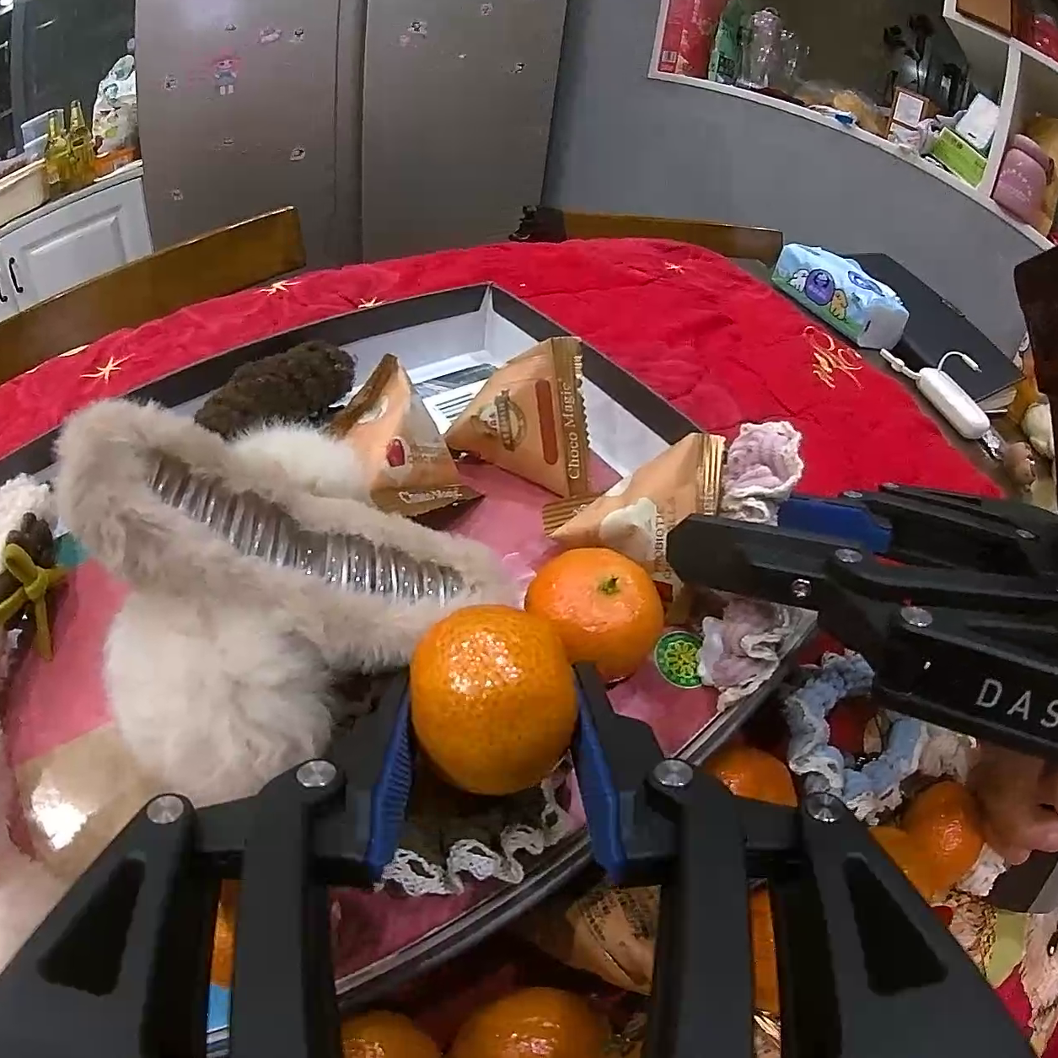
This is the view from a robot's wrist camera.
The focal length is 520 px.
> Estimate the mandarin's real width, not how big it looks in the image. (in cm) No need to be exact. Just the number.
3
